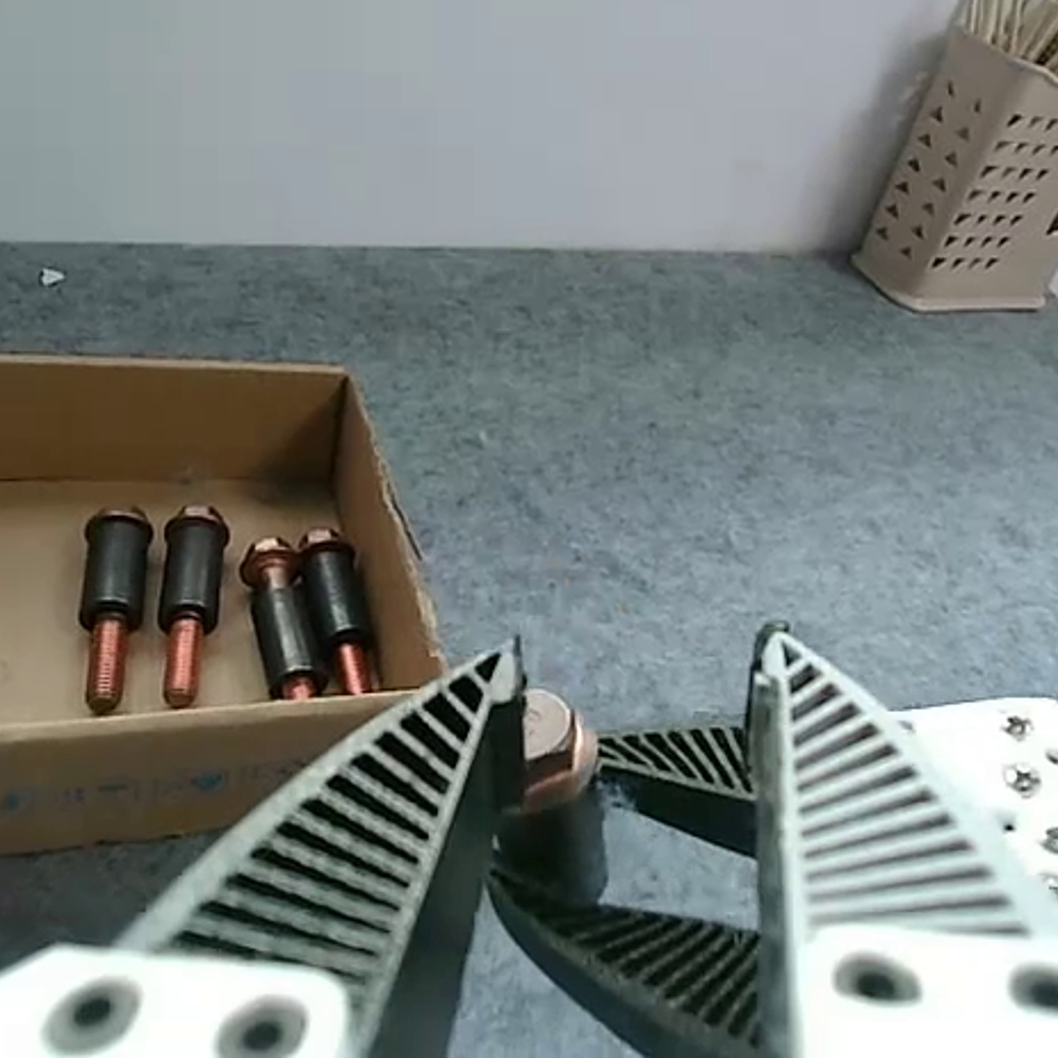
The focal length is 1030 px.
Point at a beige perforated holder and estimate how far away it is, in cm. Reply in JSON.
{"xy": [1006, 158], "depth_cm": 62.0}
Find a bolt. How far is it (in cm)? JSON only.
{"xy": [550, 751], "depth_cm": 15.4}
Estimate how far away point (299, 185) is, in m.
0.51
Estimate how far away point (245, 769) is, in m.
0.27
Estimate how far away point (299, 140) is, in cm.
49.3
